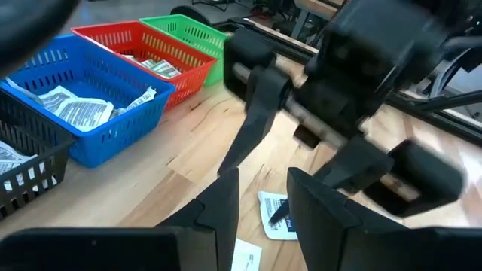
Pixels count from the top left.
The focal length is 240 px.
Q: In the image seen by the wrist camera, must the arm shift upward or downward to aim at the blue bin at pixel (72, 64)?
A: up
Q: Looking down the gripper's axis, how far ahead of the tips is the black bin at pixel (31, 132)? Report lengths in centimeters. Round it. Just the number.
A: 9
Q: Estimate how far the black bin at pixel (31, 132) sits to the left or right of the gripper tips. Report lengths in centimeters. Round it. Just the number. Count right as positive.
A: -19
Q: how far forward along the gripper's pointing direction is the blue bin at pixel (72, 64) relative to the finger tips
Report lengths in centimeters. Round it. Just the number.
A: 21
